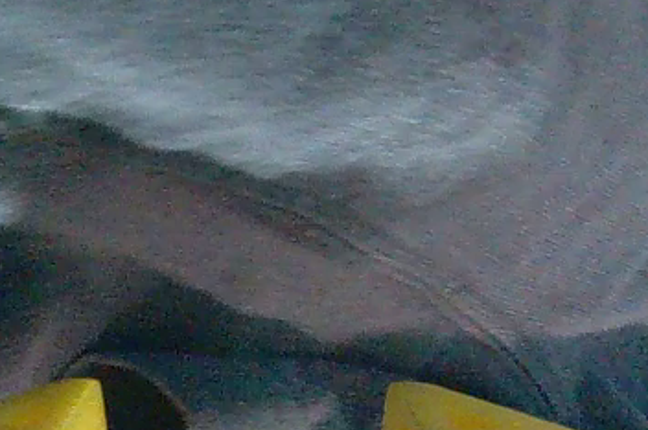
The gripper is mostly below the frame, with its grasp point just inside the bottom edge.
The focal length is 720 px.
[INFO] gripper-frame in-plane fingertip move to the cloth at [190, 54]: left: 7 millimeters, then up: 42 millimeters
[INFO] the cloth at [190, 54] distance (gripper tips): 48 millimeters
